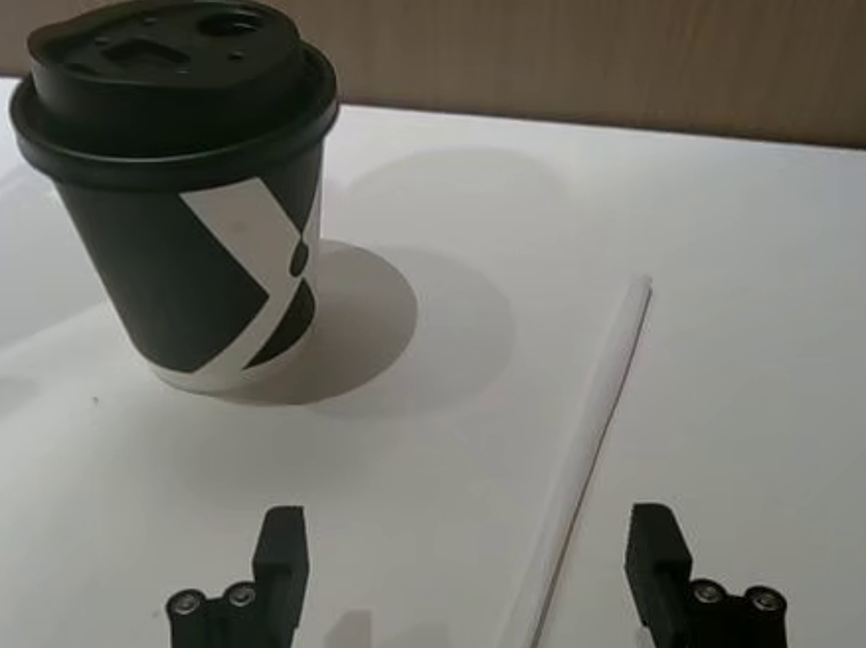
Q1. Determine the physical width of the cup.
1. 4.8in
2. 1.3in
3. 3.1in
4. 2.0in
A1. 3.

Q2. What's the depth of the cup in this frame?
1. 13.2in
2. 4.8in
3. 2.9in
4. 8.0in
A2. 4.

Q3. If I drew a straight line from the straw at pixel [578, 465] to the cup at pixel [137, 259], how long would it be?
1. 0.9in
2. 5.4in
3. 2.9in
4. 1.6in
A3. 2.

